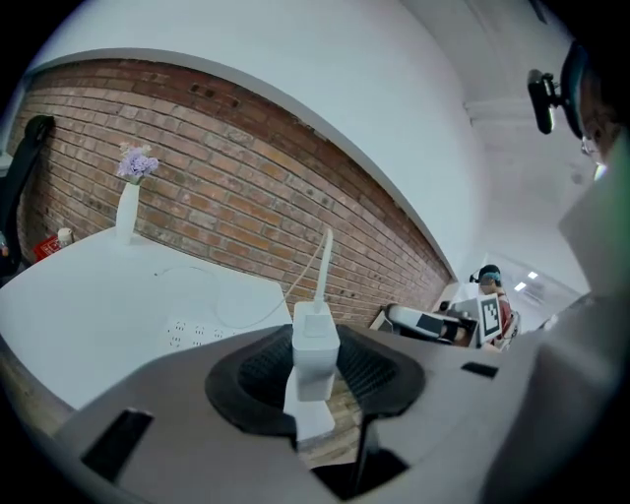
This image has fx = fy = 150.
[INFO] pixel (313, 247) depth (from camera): 74.5 centimetres
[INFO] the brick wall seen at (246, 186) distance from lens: 53.4 centimetres
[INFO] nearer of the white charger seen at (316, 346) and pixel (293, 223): The white charger seen at (316, 346)
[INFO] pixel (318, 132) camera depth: 55.1 centimetres
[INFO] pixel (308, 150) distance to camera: 56.9 centimetres
